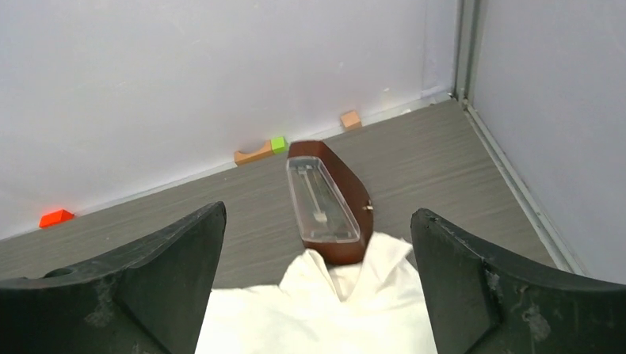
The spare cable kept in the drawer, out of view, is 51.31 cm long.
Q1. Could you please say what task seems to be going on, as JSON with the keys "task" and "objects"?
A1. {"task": "handling a metronome and a cloth, perhaps wiping or covering it", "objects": ["metronome", "cloth"]}

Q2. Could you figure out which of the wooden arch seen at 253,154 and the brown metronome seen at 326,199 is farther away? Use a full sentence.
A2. Between the wooden arch seen at 253,154 and the brown metronome seen at 326,199, the one lying at greater depth is the wooden arch.

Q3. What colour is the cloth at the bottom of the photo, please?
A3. White

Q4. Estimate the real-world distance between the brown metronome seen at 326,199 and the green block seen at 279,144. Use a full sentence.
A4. The brown metronome seen at 326,199 and the green block seen at 279,144 are 28.2cm apart.

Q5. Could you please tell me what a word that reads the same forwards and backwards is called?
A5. A palindrome

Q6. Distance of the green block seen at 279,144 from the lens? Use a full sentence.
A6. In this image, the depth of the green block seen at 279,144 is roughly 64.5cm.

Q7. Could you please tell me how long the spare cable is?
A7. 51.31 cm

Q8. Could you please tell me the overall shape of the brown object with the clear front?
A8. Tapered, like a tall pyramid

